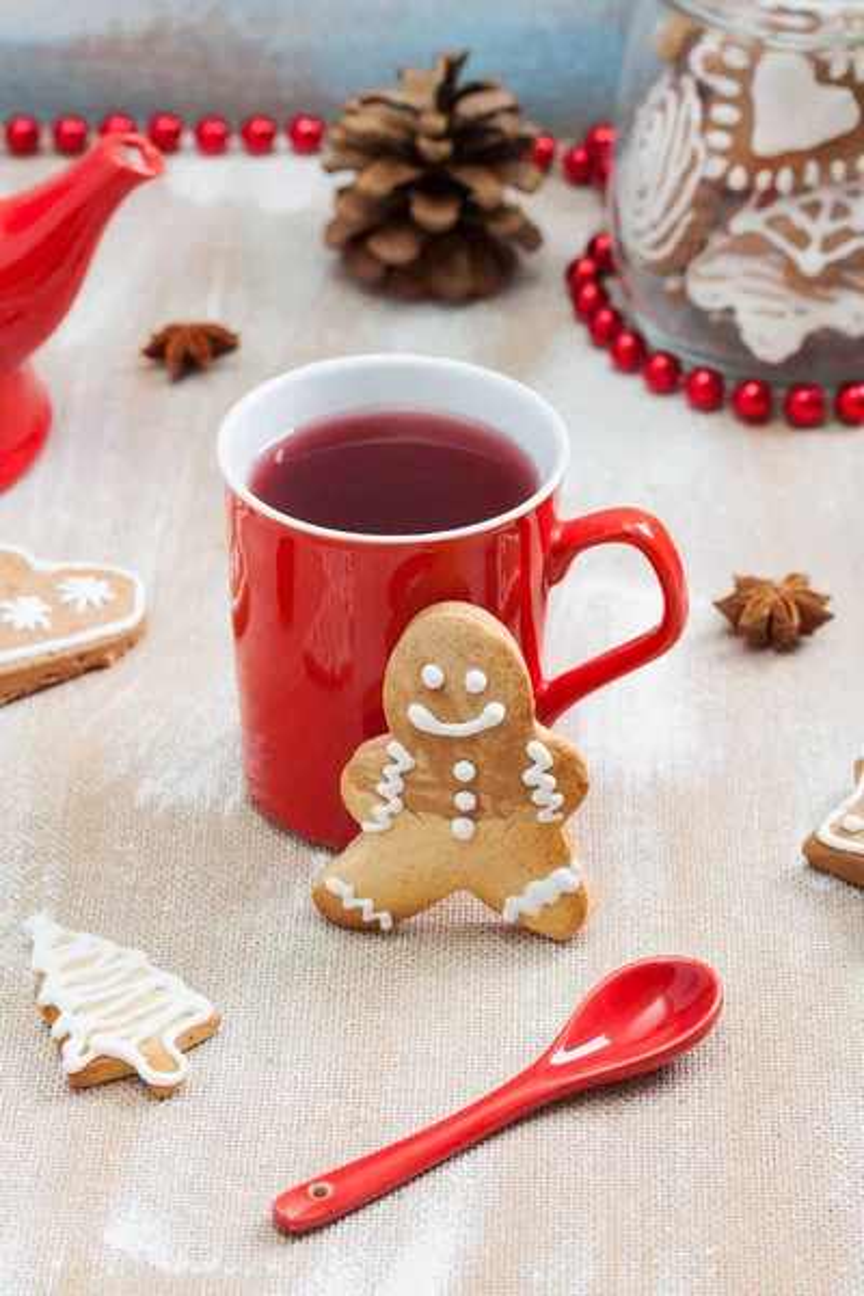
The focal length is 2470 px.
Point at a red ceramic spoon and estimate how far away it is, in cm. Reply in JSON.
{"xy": [567, 1065], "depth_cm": 55.4}
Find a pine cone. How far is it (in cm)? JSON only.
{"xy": [433, 184], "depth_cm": 84.0}
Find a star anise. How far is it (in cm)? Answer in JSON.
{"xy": [774, 610], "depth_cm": 68.5}
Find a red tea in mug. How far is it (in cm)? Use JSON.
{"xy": [394, 471], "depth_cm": 60.6}
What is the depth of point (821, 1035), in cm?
57.1
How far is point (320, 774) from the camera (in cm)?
59.8
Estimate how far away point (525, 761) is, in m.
0.56
